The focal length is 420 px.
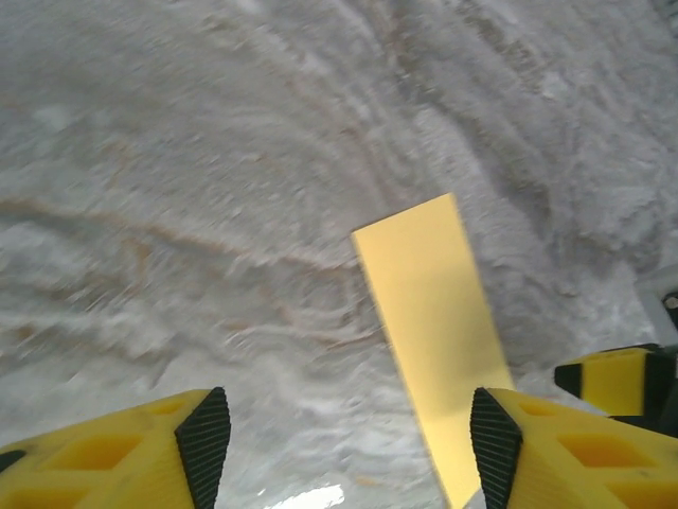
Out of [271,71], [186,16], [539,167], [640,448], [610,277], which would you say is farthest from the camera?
[610,277]

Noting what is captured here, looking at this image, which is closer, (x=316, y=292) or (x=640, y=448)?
(x=640, y=448)

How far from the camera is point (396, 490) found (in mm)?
242

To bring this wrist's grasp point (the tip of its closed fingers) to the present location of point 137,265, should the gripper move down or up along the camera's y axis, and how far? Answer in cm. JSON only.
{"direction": "up", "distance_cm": 3.0}

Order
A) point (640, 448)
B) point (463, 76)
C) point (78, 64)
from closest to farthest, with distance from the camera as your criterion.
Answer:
point (640, 448) → point (78, 64) → point (463, 76)

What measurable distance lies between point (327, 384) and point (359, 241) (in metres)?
0.083

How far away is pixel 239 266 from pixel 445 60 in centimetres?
22.3

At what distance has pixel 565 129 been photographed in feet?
1.307

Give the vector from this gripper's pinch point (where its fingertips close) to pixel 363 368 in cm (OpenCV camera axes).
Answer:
(1.0, 3.0, 14.5)

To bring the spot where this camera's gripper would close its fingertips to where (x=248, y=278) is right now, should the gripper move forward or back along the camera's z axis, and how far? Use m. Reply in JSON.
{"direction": "forward", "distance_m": 0.113}

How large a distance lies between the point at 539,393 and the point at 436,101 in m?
0.241

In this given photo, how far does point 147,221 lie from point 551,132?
0.358 m

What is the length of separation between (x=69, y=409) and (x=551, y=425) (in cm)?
17.1

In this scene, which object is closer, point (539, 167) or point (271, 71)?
point (271, 71)

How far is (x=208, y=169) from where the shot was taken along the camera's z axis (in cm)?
20.0

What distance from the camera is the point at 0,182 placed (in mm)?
155

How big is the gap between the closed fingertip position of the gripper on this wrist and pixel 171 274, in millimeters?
125

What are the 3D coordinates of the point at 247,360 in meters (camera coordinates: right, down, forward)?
(-0.047, 0.051, 0.201)

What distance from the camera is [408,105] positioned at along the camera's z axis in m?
0.281

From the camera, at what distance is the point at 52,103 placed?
0.548 feet

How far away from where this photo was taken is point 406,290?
26.2cm

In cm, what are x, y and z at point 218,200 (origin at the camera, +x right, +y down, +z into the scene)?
(-6.1, -2.6, 20.1)

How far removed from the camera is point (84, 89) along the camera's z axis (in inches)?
6.84

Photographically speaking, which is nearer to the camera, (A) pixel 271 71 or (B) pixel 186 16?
(B) pixel 186 16

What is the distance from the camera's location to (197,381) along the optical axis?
0.187 m

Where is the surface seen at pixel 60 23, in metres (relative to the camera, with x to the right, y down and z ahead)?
(-0.118, -0.096, 0.172)

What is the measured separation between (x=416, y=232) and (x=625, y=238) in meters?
0.311
